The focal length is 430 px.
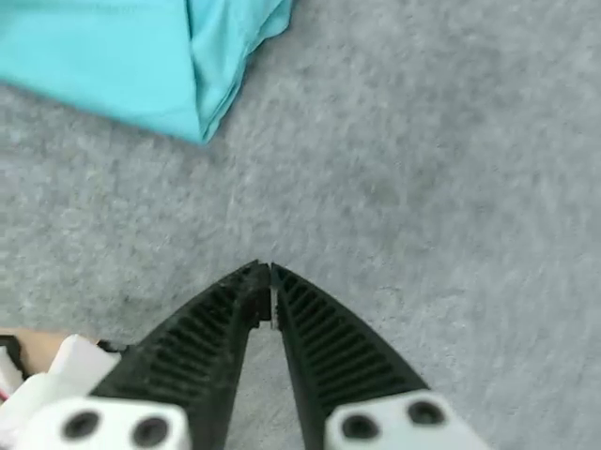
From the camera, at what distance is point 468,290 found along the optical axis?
30.5cm

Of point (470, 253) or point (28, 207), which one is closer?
point (28, 207)

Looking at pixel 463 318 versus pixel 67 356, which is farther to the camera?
pixel 463 318

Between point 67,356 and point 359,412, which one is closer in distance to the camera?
point 359,412

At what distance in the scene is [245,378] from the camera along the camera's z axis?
265 mm

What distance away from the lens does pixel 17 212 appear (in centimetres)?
21.5

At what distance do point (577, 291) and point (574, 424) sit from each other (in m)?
0.120

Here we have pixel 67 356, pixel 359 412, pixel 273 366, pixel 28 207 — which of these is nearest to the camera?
pixel 359 412

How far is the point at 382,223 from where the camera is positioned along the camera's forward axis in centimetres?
27.6

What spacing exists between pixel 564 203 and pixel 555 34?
4.75 inches

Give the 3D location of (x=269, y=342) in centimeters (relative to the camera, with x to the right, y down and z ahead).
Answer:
(-1.6, 7.6, 26.5)

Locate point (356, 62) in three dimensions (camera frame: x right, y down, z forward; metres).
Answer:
(0.036, -0.093, 0.253)

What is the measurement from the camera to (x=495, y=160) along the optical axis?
0.293 meters

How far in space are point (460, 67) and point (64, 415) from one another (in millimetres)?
280

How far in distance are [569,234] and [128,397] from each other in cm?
34.4

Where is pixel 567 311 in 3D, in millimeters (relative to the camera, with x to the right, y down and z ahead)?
(215, 73, 338)

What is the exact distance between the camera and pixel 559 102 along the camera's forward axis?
0.301m

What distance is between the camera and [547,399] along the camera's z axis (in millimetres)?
345

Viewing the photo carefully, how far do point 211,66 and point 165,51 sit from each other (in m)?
0.023

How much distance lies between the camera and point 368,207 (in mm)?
271

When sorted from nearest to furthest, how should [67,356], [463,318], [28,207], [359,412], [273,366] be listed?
[359,412]
[67,356]
[28,207]
[273,366]
[463,318]

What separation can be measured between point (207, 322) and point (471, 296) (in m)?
0.252

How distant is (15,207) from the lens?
21.4 centimetres
